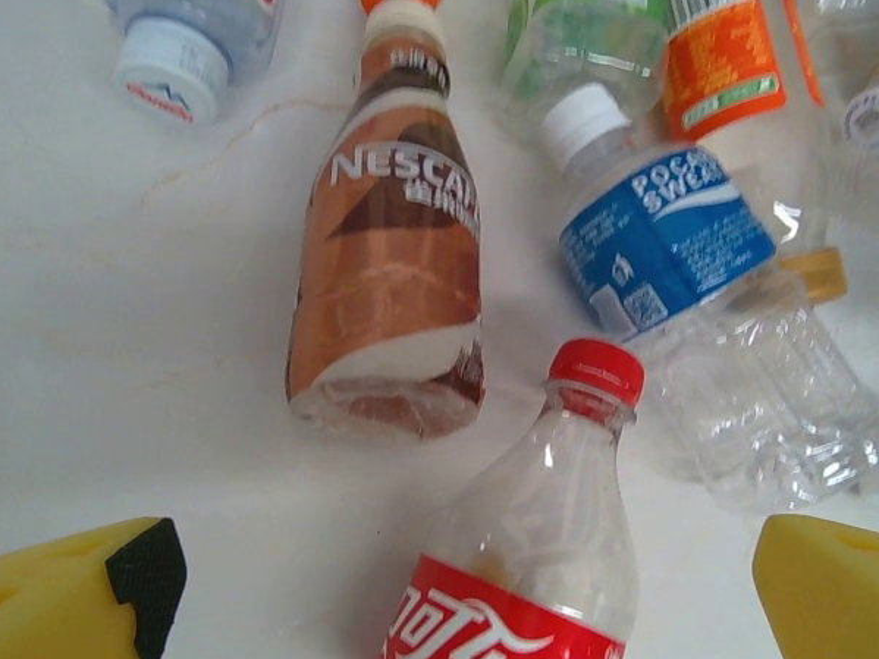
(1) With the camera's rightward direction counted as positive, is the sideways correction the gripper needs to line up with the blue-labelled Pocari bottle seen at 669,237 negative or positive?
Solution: positive
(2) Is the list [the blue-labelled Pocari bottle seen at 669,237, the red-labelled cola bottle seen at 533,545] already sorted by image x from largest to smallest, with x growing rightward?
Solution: yes
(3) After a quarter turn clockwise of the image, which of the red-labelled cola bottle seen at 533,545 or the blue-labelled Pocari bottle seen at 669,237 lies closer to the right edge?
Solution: the blue-labelled Pocari bottle
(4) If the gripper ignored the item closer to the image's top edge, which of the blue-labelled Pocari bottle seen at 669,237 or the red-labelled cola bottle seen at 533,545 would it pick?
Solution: the red-labelled cola bottle
